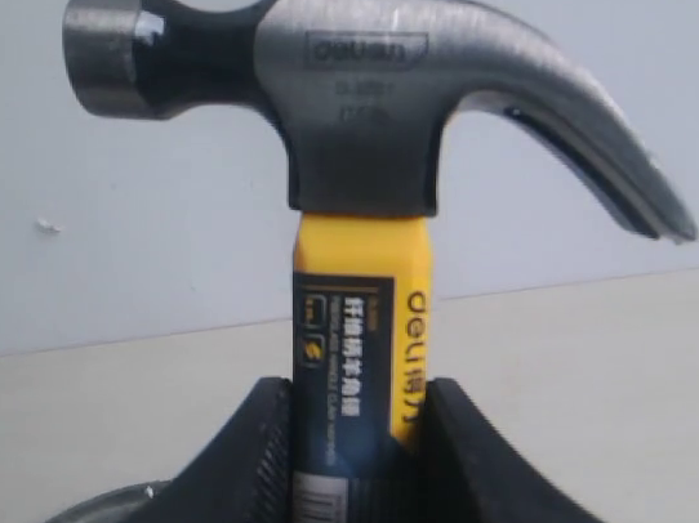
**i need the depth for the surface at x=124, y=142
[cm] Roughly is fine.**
Maybe 44 cm.

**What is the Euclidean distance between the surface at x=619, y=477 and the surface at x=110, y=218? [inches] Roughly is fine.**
Straight line: 15 in.

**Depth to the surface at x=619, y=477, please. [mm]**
I'd say 330 mm.

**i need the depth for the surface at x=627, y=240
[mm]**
The surface at x=627, y=240 sits about 418 mm away.

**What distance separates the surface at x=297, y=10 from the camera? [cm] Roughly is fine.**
Its depth is about 9 cm.

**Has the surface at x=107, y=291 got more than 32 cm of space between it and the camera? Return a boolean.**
true

